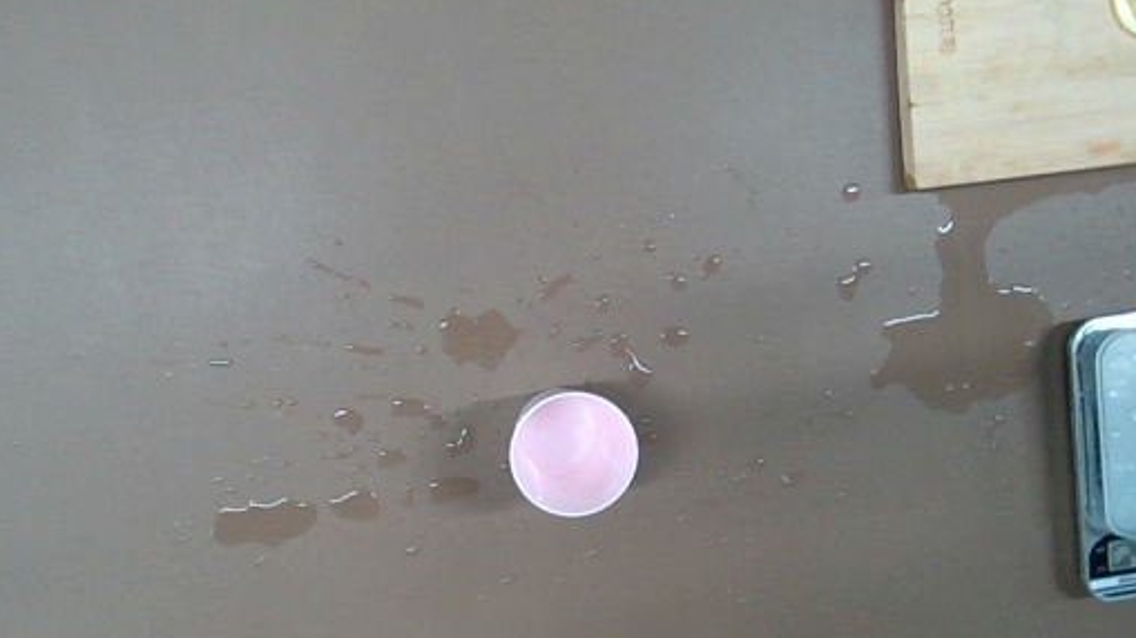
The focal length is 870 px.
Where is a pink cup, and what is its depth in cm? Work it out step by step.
Position in the image: (574, 442)
Endpoints: (509, 453), (637, 453)
Apparent span = 637 - 509 = 128 px
Actual span: about 7.9 cm
Distance = focal length * actual span / apparent span = 870 * 7.9 / 128 = 53.7 cm
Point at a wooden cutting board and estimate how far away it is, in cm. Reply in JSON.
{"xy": [1025, 81], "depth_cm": 56.2}
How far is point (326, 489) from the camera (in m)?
0.606
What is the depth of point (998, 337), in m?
0.601
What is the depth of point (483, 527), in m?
0.613
